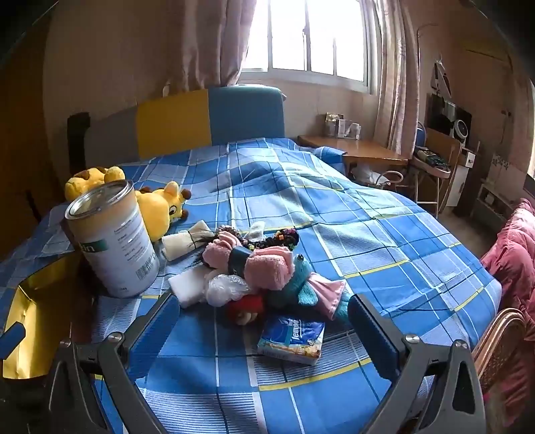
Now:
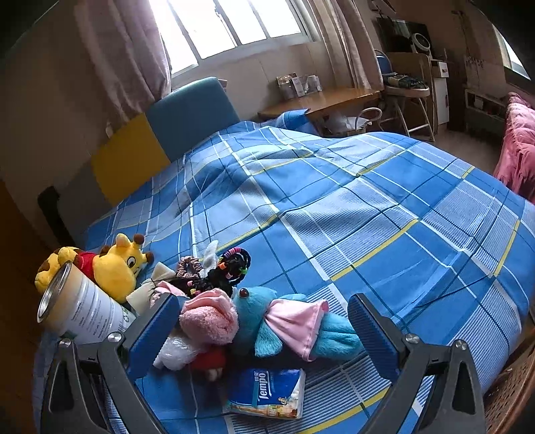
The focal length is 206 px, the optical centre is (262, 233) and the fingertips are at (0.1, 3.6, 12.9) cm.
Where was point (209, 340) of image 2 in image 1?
[267, 282]
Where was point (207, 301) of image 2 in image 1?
[279, 252]
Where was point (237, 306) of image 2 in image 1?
[294, 265]
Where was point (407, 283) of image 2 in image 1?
[395, 294]
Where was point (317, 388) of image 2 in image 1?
[328, 344]
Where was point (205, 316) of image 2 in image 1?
[278, 261]
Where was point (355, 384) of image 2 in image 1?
[355, 346]
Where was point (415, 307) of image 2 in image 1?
[398, 309]
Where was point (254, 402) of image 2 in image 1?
[287, 341]
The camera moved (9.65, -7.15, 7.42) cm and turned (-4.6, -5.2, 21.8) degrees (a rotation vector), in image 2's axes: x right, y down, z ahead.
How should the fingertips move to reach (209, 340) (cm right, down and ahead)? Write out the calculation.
Match in image 1: (267, 282)
Lens distortion: too large to triangulate
Depth ≈ 16.9 cm
Right of the camera ≈ -5.0 cm
Down from the camera ≈ 10.1 cm
Offset = (right, down, depth) − fingertips = (-5.0, 10.1, 16.9) − (0.1, 3.6, 12.9) = (-5.1, 6.5, 4.0) cm
Would closing now pinch that exact spot? no
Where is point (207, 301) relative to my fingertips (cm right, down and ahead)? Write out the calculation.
Match in image 1: (279, 252)
Lens distortion: small
Without the rotation = (279, 252) rotated by (4.6, 5.2, -21.8) degrees = (300, 225)
Shift in x = 300 − 207 = 93 px
Pixels from centre = 300 − 262 = 38 px
Depth = (focal length × move right − pixels from centre × move ahead) / shift = (206 × 9.65 − 38 × 7.42) / 93 = (1987.9 − 281.96) / 93 = 1705.94 / 93 = 18.3 cm
Right of the camera ≈ -5.3 cm
Down from the camera ≈ 6.5 cm
Offset = (right, down, depth) − fingertips = (-5.3, 6.5, 18.3) − (0.1, 3.6, 12.9) = (-5.4, 2.9, 5.4) cm
Would closing now pinch that exact spot? no
